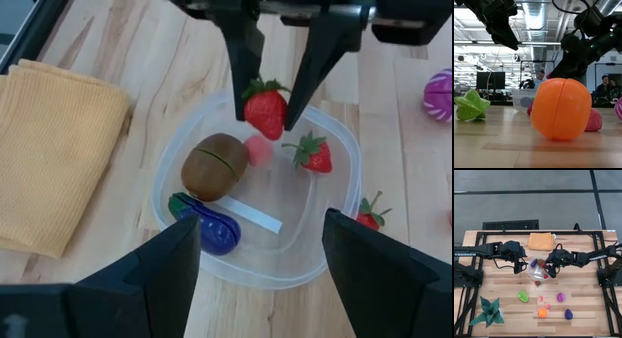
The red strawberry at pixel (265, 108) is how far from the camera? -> About 21.2 cm
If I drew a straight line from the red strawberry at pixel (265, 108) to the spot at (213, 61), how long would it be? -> About 19.8 cm
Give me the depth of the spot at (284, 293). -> About 26.6 cm
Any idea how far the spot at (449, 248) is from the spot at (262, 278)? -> About 18.7 cm
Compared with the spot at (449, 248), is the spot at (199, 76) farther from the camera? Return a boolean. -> True
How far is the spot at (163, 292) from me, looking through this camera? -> About 6.8 cm
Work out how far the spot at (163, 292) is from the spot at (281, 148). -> About 27.0 cm
